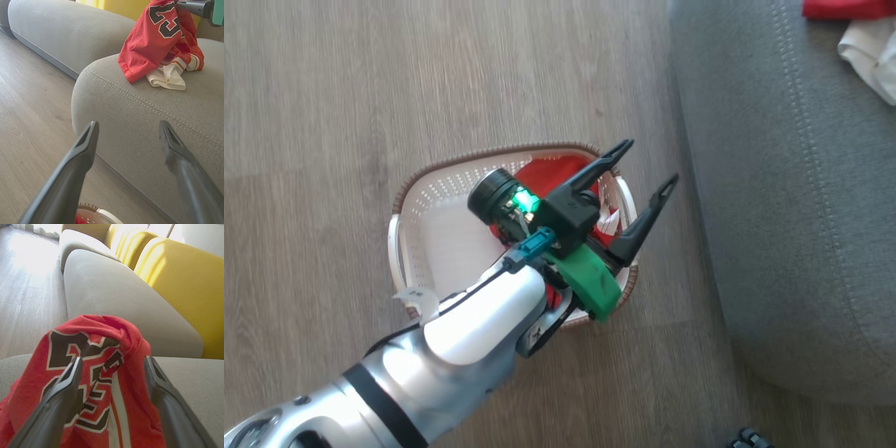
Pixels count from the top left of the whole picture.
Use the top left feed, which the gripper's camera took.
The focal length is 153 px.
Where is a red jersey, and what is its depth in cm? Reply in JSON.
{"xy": [159, 41], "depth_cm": 34.0}
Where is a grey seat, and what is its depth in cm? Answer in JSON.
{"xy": [199, 109], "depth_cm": 32.0}
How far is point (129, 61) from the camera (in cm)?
38.2
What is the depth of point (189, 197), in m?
0.069
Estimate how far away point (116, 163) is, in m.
0.435
